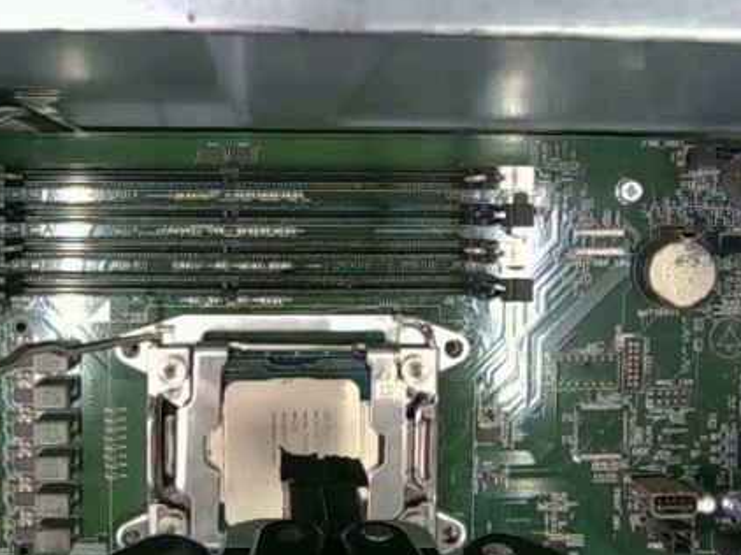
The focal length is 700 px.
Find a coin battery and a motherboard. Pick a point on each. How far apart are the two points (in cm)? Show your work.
Coin battery: pixel (680, 269), depth ≈ 20.4 cm
Motherboard: pixel (562, 318), depth ≈ 20.9 cm
Offset across the image ≈ 3.6 cm
Depth offset = 20.9 - 20.4 = 0.5 cm
Straight-line distance = √(offset across the image² + depth offset²) = √(3.6² + 0.5²) = 3.6 cm
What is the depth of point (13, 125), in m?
0.198
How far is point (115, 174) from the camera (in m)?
0.203
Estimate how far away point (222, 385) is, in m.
0.200
